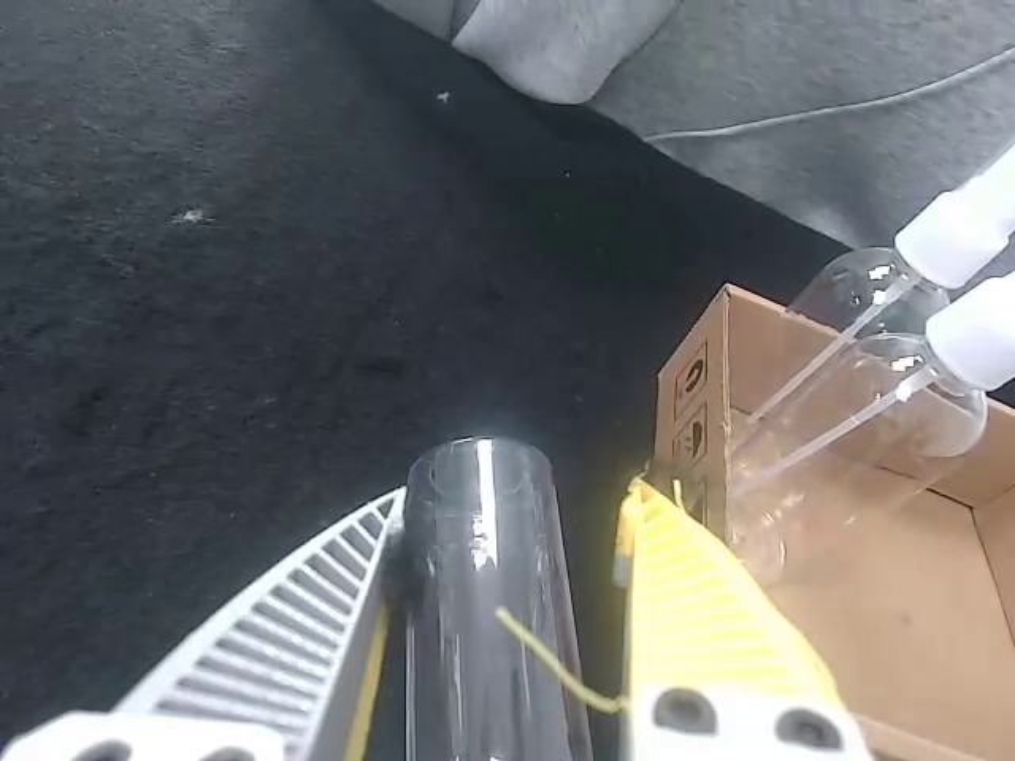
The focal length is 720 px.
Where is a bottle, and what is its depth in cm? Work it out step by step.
Pixel: (873, 292)
Edge pixels: (848, 254), (898, 332)
Apparent span = sqrt((898 - 848)**2 + (332 - 254)**2) = 93 px
Physical span ~ 3.1 cm
Depth = focal length * physical span / apparent span = 720 * 3.1 / 93 = 24.0 cm
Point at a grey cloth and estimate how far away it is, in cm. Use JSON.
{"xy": [841, 111], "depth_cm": 37.1}
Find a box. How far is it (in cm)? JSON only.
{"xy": [907, 622], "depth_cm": 26.6}
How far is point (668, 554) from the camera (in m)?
0.115
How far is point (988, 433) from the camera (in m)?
0.285
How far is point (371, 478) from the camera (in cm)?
23.1
